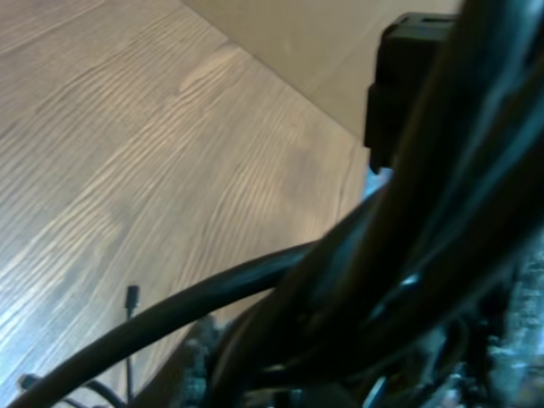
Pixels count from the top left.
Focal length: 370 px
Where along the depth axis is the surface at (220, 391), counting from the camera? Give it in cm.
7.4 cm

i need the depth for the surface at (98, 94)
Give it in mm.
550 mm

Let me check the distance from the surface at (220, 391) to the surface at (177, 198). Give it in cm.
48.4 cm

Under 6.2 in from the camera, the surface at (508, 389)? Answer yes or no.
yes

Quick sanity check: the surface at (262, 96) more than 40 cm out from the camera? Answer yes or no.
yes

